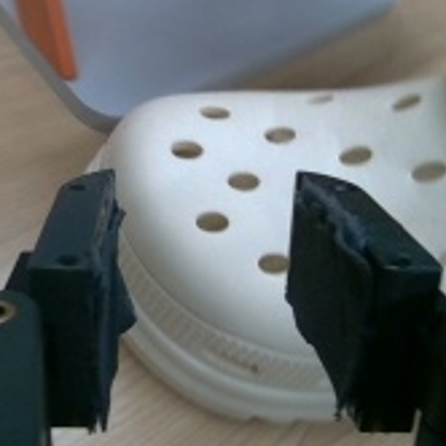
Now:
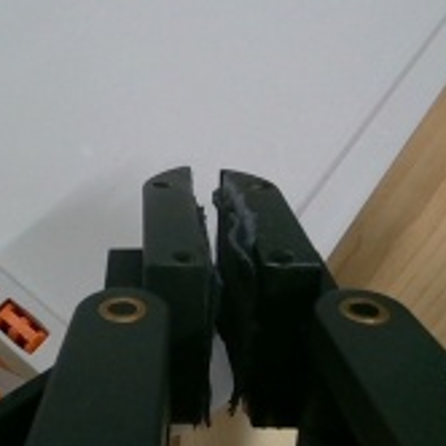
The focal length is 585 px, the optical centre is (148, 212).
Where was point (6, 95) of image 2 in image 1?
out of view
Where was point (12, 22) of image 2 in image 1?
out of view
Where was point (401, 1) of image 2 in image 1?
out of view
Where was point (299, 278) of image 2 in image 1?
on the gripper
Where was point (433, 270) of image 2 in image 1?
out of view
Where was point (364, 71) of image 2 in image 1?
out of view
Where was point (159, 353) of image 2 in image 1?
on the gripper
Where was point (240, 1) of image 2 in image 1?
out of view
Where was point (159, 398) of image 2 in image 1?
on the gripper
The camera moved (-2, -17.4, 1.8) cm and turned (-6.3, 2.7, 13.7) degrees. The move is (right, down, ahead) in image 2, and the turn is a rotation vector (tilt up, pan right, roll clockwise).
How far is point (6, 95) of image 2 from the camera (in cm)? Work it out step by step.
In image 1: out of view, so can't triangulate
Estimated depth ≈ 12.4 cm
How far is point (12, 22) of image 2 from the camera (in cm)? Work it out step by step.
In image 1: out of view, so can't triangulate
Estimated depth ≈ 13.3 cm
